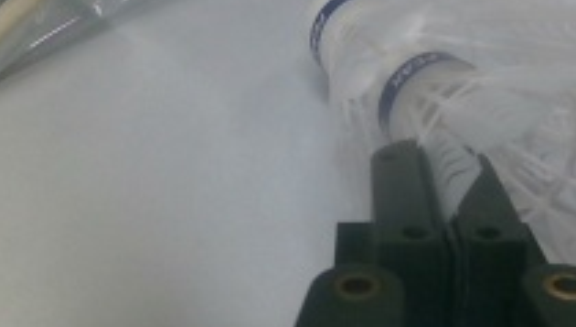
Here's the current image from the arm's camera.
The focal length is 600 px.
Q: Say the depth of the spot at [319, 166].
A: Its depth is about 15.9 cm.
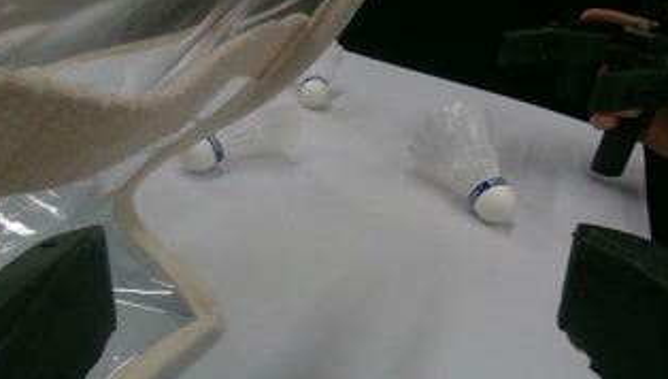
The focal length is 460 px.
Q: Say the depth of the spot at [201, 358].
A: Its depth is about 16.7 cm.
